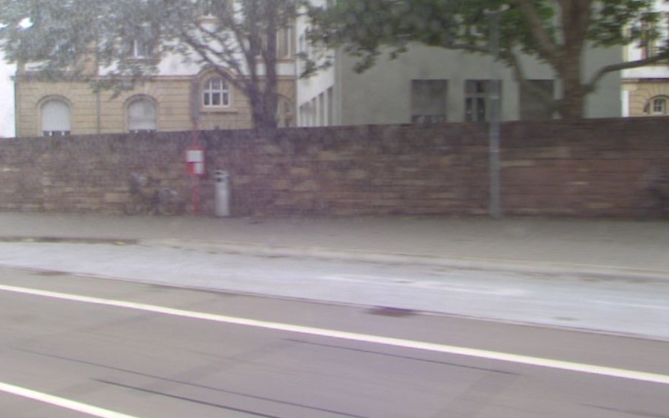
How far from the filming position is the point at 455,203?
17905 millimetres

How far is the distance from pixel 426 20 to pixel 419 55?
8.48 metres

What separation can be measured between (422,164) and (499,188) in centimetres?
187

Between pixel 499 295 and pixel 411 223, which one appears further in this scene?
pixel 411 223

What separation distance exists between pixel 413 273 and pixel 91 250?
259 inches

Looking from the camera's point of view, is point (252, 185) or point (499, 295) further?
point (252, 185)

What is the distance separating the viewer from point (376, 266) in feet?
39.5

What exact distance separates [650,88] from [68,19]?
36629mm

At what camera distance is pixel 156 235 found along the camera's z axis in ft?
49.7

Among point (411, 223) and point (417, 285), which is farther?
point (411, 223)

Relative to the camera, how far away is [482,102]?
3112 centimetres

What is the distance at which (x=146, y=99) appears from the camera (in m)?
39.0

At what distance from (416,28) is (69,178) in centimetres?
1083

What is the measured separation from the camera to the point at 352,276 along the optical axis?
1118 cm

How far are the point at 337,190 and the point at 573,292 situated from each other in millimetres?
9299

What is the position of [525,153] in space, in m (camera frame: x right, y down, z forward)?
(4.34, -1.24, 17.45)

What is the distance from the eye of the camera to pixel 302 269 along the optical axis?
466 inches

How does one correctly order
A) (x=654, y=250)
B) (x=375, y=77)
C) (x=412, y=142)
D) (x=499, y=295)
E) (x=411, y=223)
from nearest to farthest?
(x=499, y=295)
(x=654, y=250)
(x=411, y=223)
(x=412, y=142)
(x=375, y=77)

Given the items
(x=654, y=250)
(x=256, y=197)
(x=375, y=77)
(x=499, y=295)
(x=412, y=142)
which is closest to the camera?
(x=499, y=295)

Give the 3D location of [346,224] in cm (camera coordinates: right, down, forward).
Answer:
(23, 33, 1664)

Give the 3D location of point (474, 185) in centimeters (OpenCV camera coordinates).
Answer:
(326, -53, 1775)

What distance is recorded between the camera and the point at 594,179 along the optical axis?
1717 centimetres

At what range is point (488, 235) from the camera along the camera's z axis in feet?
47.5
